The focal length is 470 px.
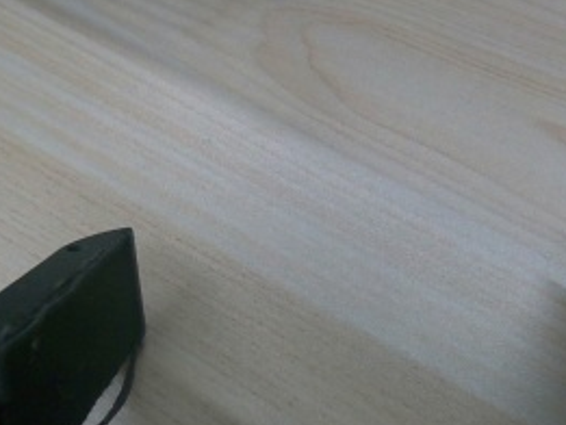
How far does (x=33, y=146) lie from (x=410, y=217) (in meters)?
0.095

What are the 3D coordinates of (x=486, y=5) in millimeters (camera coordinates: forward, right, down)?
(136, 61, -62)

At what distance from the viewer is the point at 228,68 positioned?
13.1 centimetres

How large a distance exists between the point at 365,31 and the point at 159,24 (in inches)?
2.37

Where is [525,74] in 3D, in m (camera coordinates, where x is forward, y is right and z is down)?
(0.123, 0.067, -0.038)

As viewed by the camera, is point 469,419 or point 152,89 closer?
point 469,419

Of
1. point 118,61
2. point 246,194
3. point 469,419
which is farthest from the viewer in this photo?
point 118,61

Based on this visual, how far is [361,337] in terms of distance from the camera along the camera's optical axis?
96 mm

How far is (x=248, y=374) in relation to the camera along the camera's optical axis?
0.094 m

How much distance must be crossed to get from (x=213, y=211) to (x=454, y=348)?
6.1cm

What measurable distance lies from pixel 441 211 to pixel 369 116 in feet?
0.104

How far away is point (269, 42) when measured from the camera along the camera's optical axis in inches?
5.31

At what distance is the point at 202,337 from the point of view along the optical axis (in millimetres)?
98

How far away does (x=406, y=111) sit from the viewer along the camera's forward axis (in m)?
0.121

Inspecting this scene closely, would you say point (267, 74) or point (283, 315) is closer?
point (283, 315)

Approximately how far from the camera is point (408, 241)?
0.342ft

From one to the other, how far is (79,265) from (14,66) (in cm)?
9.5

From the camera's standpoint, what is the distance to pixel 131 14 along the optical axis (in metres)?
0.144

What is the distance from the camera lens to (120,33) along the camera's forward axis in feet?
0.460

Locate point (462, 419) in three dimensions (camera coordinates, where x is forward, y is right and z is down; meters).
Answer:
(0.087, 0.035, 0.040)

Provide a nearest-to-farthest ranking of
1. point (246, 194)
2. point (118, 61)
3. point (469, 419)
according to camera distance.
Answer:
1. point (469, 419)
2. point (246, 194)
3. point (118, 61)

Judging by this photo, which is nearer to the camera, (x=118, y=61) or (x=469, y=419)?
(x=469, y=419)

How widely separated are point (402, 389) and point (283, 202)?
0.048 metres
